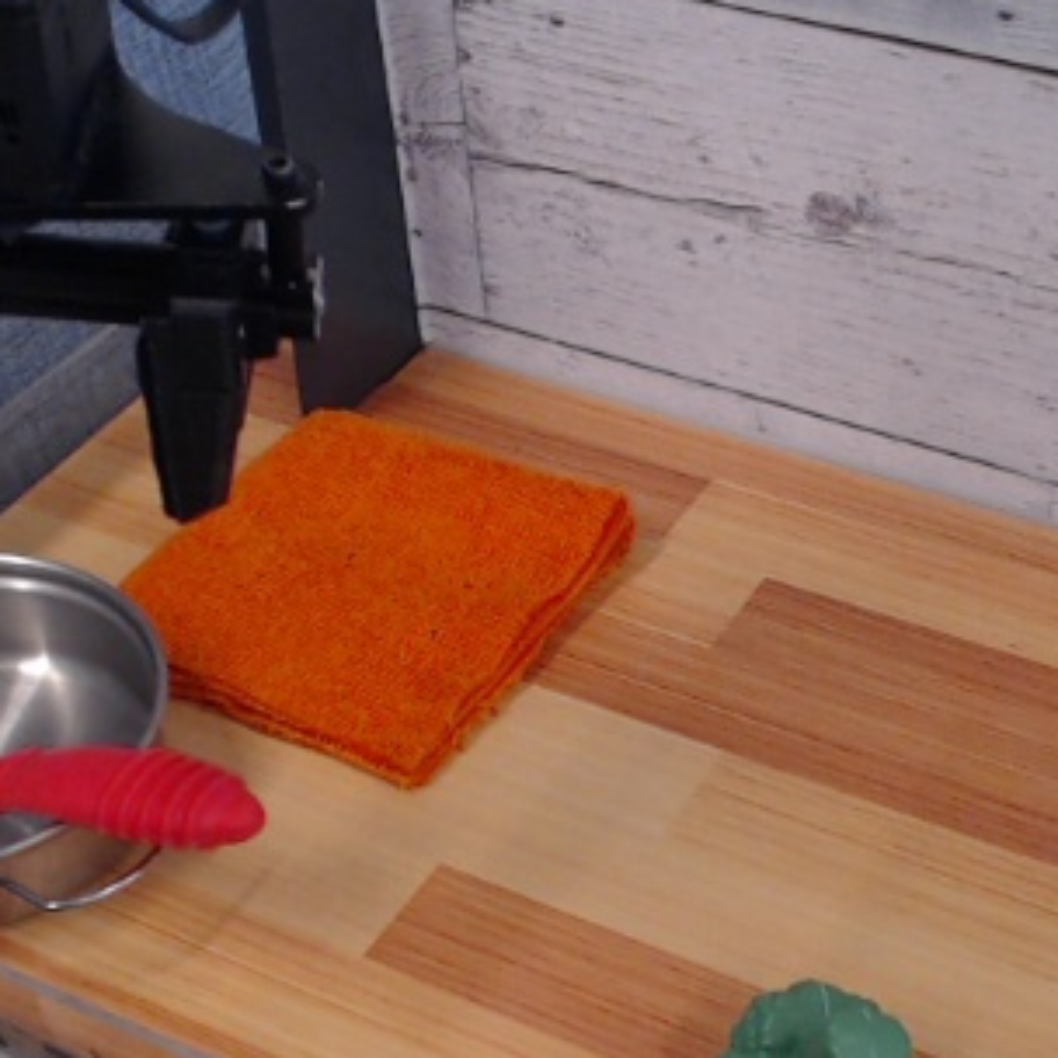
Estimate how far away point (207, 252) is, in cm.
33.8
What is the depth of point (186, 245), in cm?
33.9
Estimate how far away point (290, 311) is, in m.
0.348
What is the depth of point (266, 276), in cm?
34.7
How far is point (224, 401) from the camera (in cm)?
35.1
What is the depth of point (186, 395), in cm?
35.0
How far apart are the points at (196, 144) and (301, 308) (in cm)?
3.0
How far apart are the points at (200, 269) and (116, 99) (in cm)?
3.2
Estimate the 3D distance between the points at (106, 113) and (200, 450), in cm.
5.6
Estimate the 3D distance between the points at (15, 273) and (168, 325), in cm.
2.7
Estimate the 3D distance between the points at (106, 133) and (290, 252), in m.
0.034
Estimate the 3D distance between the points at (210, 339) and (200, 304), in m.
0.006
